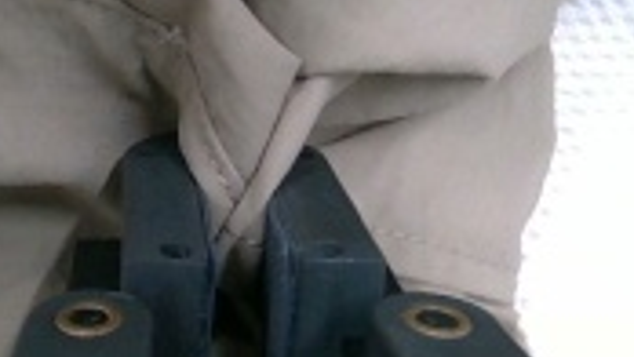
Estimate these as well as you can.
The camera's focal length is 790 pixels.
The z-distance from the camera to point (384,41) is 10 centimeters.
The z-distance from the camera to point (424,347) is 7 centimeters.
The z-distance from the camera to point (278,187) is 10 centimeters.
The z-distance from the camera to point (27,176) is 10 centimeters.
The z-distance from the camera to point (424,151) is 12 centimeters.
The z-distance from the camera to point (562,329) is 15 centimeters.
